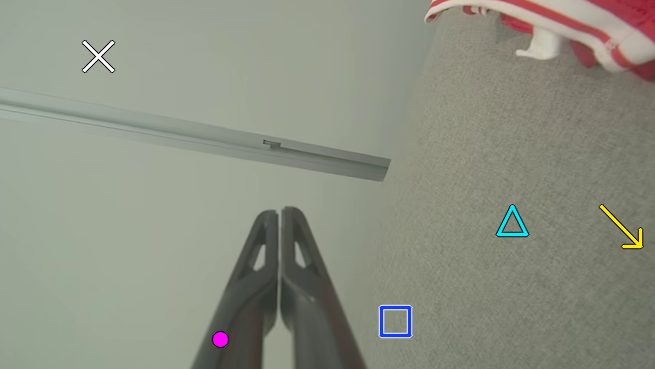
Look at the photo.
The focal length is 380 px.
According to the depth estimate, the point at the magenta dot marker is 6.5 cm from the camera.
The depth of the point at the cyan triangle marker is 22.8 cm.
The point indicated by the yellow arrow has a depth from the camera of 16.0 cm.
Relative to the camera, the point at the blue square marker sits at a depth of 34.0 cm.
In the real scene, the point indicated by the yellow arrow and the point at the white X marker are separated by 74.5 cm, point to point.
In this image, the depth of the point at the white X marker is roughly 61.7 cm.
